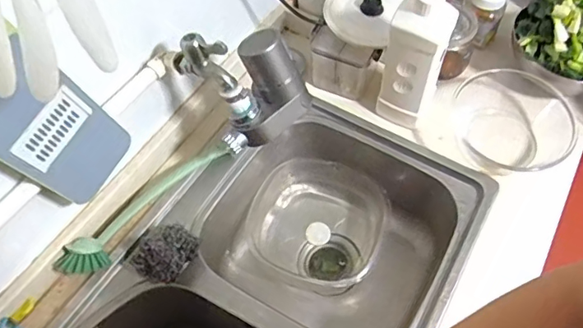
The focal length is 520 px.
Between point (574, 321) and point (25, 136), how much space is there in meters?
0.523

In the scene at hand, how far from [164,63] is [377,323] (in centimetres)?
50.5

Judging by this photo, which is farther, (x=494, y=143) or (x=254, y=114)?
(x=494, y=143)

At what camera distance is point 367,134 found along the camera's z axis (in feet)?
2.738

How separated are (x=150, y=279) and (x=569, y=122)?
66.9 cm

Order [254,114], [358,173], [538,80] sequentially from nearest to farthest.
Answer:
[254,114] → [538,80] → [358,173]

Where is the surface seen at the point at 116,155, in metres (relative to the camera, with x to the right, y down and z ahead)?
(-0.206, -0.010, 0.651)

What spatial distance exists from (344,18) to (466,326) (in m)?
0.543

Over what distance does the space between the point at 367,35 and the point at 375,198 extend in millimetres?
285

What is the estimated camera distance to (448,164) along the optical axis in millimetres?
791

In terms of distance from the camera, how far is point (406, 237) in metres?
0.889

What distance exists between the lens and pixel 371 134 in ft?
2.731

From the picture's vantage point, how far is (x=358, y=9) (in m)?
0.820

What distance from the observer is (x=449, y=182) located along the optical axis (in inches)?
31.01

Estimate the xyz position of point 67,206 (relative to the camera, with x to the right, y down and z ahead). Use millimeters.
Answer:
(-274, 53, 683)

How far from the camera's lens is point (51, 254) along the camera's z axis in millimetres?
702

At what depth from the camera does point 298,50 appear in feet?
3.048

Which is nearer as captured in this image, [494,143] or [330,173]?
[494,143]

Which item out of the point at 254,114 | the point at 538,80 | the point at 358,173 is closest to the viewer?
the point at 254,114

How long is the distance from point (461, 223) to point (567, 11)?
1.226ft

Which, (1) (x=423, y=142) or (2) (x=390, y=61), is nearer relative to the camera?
(2) (x=390, y=61)

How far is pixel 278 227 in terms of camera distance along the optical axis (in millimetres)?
902

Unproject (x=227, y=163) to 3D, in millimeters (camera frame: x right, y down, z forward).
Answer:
(-95, -2, 818)
